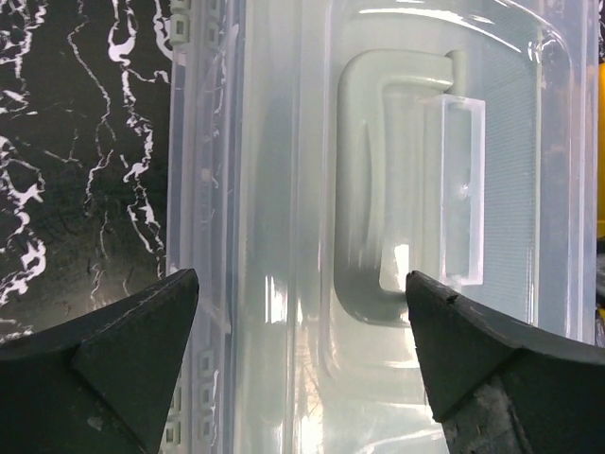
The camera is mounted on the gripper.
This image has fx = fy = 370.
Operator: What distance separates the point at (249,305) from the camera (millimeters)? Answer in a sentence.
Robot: Its depth is about 144 mm.
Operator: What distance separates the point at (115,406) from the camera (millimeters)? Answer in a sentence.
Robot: Its depth is about 85 mm.
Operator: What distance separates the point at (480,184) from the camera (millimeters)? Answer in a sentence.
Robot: Its depth is about 163 mm.
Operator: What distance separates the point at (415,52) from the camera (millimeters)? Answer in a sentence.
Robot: Its depth is about 156 mm.
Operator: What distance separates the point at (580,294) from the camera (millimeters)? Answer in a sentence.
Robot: Its depth is about 184 mm.
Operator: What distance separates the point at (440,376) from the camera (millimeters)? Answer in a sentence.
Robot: Its depth is about 111 mm.
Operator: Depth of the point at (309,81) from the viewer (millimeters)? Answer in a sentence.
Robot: Its depth is about 153 mm.
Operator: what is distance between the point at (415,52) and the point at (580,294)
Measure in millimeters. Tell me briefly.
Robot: approx 145 mm
